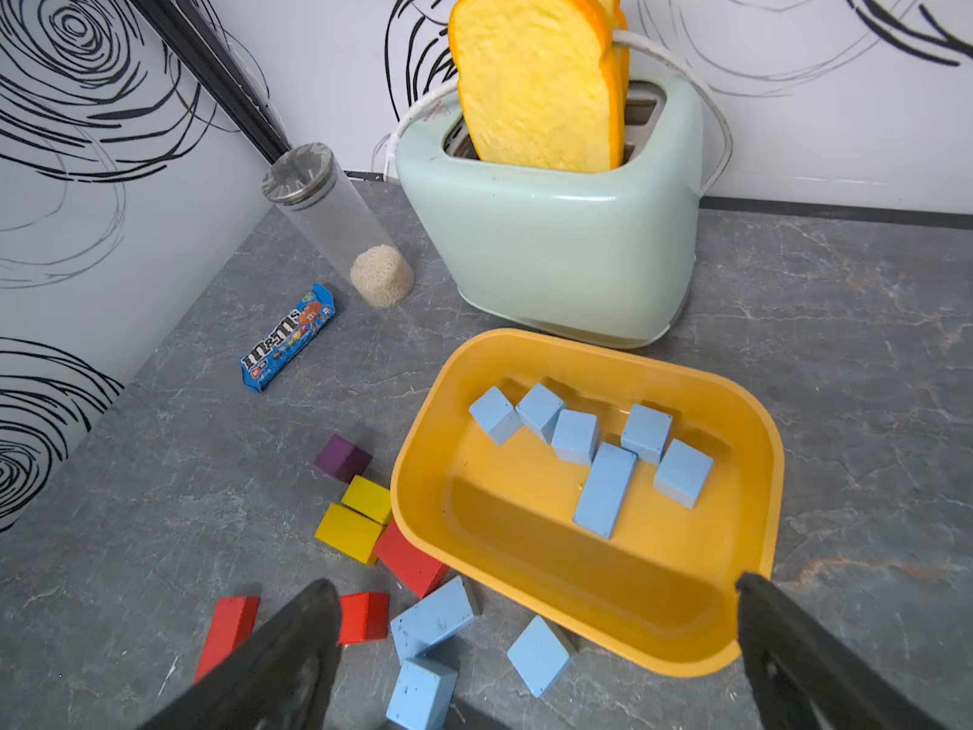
Operator: If the gripper moves 10 cm in the direction it points, is it still short of the blue cube at (648, 424), or not? (Y/N)
Robot: Y
Operator: Lateral offset direction of the blue cube at (648, 424) relative to the TCP: left or right?
Robot: It's right for the blue cube at (648, 424).
Operator: How far are you from the yellow tray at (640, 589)? Measure from the fingertips.
Robot: About 21.7 cm from the yellow tray.
Operator: Estimate how much forward motion is left before the fingertips come level with the blue block at (539, 652).
Robot: It's 9.0 cm.
